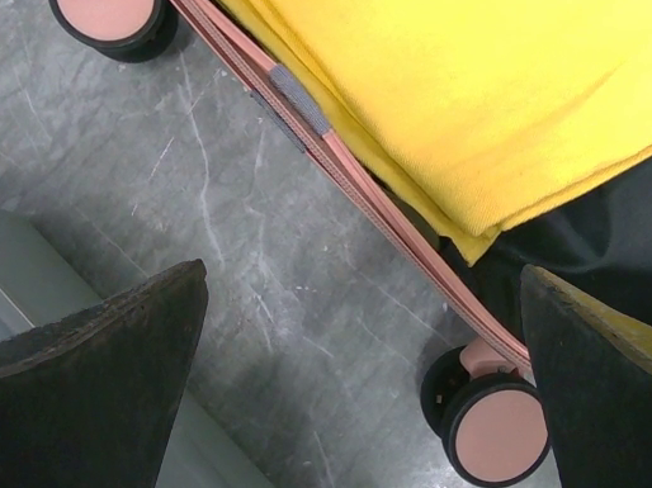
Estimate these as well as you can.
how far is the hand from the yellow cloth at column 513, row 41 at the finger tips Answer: 17.0 cm
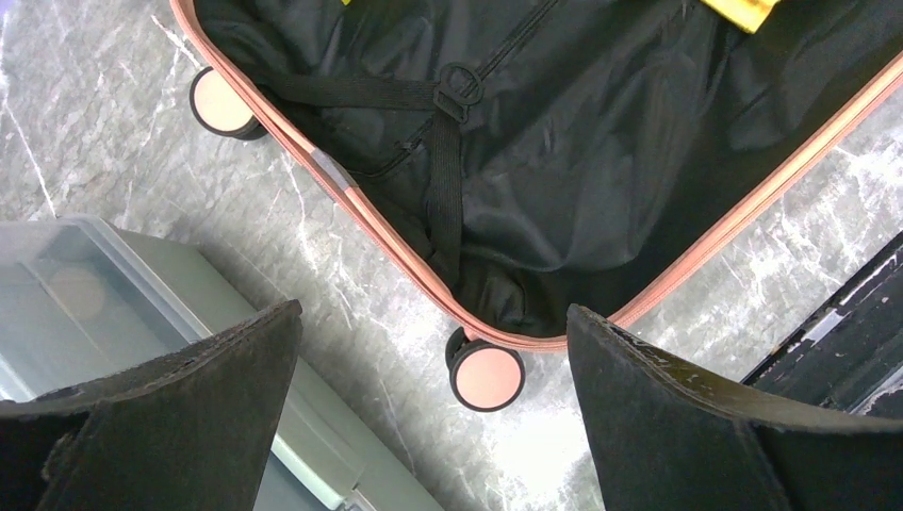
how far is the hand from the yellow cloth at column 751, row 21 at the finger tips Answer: 34.2 cm
